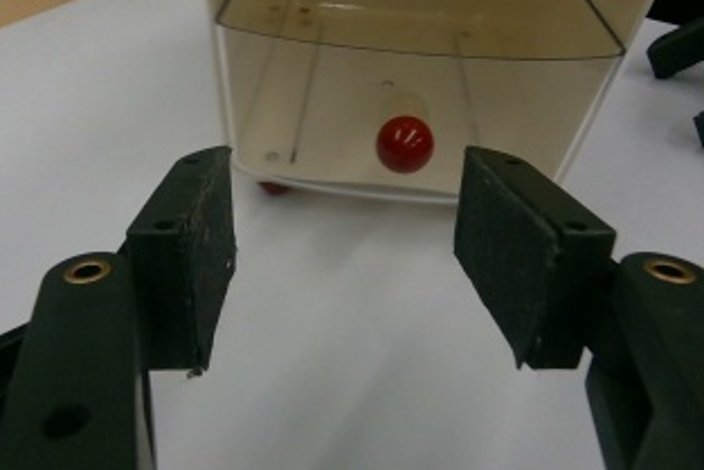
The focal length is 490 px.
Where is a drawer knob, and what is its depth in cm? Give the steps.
Pixel: (405, 145)
Opposite edges: (404, 115), (404, 172)
Size in the image = 172 − 115 = 57 px
True size ≈ 1.7 cm
Depth = focal length × true size / size in the image = 490 × 1.7 / 57 = 14.6 cm
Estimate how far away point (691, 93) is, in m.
0.285
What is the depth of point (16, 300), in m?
0.170
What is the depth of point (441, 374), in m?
0.156
